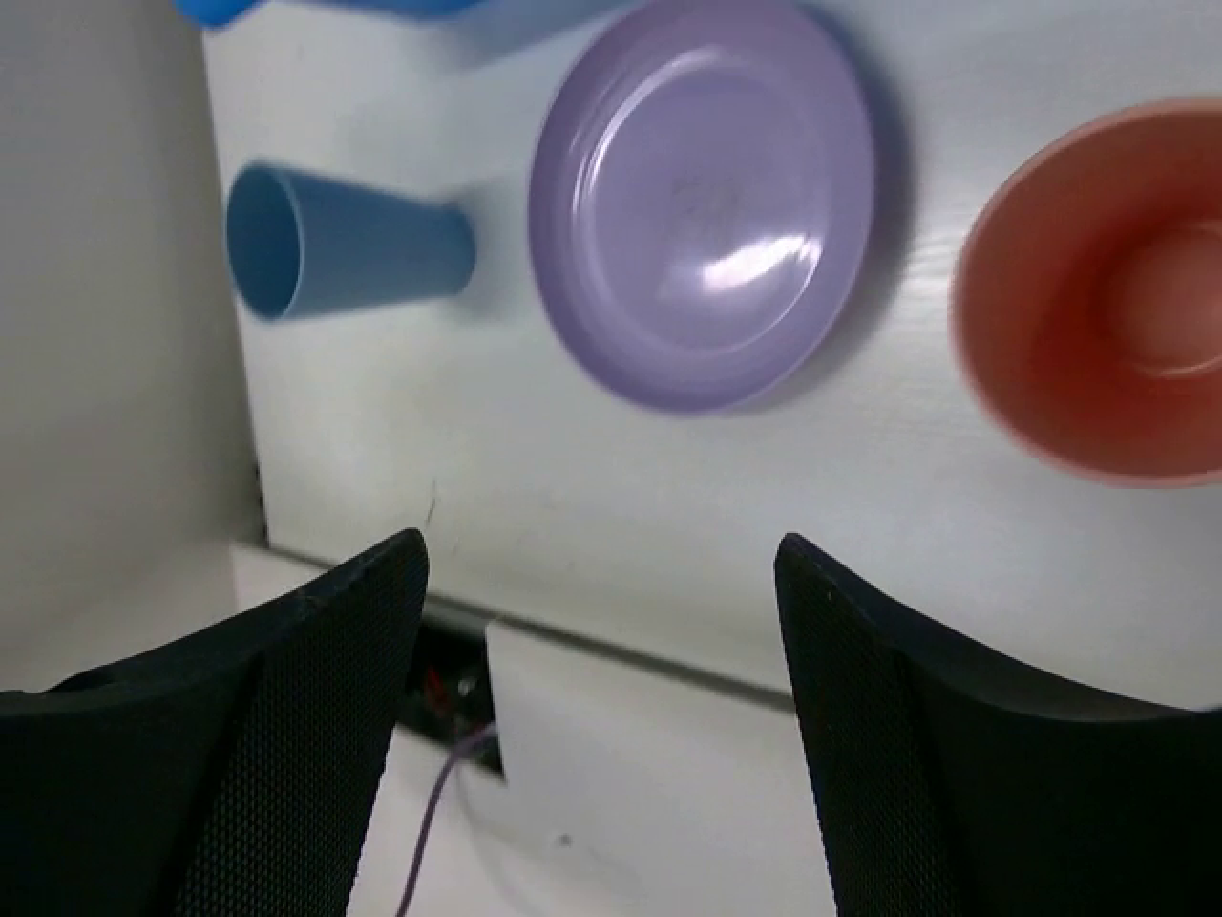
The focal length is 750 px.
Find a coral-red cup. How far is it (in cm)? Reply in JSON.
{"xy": [1089, 277], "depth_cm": 26.8}
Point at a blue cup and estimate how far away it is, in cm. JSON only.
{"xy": [316, 247], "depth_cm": 38.9}
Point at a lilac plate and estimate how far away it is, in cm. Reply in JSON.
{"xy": [701, 180], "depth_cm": 37.2}
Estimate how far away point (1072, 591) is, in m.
0.302
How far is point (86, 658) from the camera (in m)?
0.681
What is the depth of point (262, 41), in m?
0.602
